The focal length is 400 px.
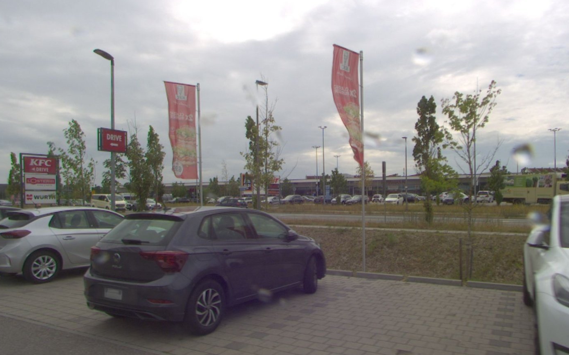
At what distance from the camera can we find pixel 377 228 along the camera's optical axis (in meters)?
19.6

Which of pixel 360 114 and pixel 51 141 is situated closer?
pixel 360 114

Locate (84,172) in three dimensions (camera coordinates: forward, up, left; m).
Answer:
(21.96, 0.23, 10.60)

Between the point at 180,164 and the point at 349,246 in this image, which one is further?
the point at 180,164

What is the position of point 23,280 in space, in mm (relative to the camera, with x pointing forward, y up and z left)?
(7998, -1954, 5078)

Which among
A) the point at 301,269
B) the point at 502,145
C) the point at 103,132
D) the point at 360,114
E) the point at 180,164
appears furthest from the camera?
the point at 180,164

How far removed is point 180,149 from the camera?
57.0 ft

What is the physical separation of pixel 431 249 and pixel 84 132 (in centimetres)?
1898

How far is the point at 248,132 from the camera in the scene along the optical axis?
26.3 meters

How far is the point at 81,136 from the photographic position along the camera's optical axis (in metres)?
22.6

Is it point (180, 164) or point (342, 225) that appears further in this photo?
point (342, 225)

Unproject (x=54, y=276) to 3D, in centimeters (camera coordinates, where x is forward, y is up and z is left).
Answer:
(806, -189, 451)

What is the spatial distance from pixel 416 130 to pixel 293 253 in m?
15.8

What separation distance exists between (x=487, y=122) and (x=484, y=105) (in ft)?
2.91

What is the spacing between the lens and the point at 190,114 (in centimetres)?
1768

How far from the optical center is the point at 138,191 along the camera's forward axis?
19.0 meters

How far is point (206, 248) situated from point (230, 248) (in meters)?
0.43

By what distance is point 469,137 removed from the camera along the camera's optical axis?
11.1 metres

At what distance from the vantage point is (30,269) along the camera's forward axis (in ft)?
25.4

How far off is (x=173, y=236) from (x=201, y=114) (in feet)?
46.3

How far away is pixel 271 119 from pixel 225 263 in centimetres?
1032

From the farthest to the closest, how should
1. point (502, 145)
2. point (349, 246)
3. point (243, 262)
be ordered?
point (349, 246) → point (502, 145) → point (243, 262)

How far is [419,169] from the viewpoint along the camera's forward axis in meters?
20.0
